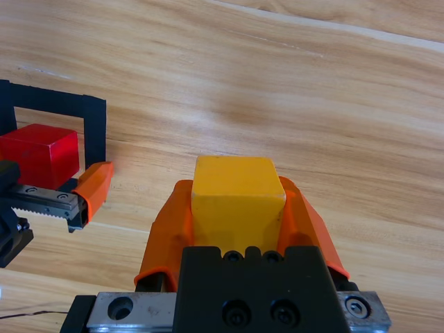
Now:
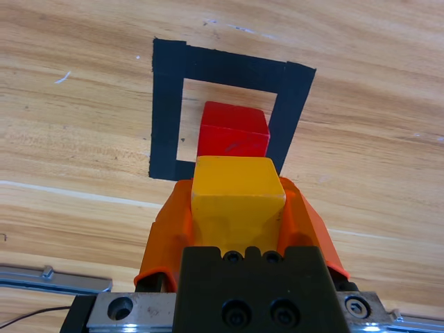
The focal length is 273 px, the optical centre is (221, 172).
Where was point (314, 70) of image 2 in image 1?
[105, 100]
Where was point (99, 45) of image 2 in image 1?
out of view
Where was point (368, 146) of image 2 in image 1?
[167, 160]
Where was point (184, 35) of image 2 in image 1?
[6, 75]
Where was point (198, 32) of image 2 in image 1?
[15, 74]
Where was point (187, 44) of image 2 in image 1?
[10, 82]
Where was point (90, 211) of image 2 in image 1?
out of view
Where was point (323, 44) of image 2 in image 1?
[105, 82]
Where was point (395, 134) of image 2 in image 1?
[184, 150]
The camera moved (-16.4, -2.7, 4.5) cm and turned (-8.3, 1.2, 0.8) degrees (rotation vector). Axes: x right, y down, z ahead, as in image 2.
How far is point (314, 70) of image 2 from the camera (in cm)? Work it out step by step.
Same point in image 1: (105, 100)
Lens distortion: small
Corrected for the turn = (105, 100) rotated by (8.3, -1.2, -0.8) degrees = (91, 57)
Shift in x = 91 − 314 = -223 px
Pixels from centre = 91 − 221 = -130 px
Depth = (focal length × move right − pixels from centre × move ahead) / shift = (273 × (-16.4) − (-130) × 4.5) / (-223) = (-4477.2 − (-585)) / (-223) = -3892.2 / (-223) = 17.5 cm
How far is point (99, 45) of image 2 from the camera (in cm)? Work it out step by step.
Same point in image 1: out of view, so can't triangulate
Estimated depth ≈ 16.7 cm
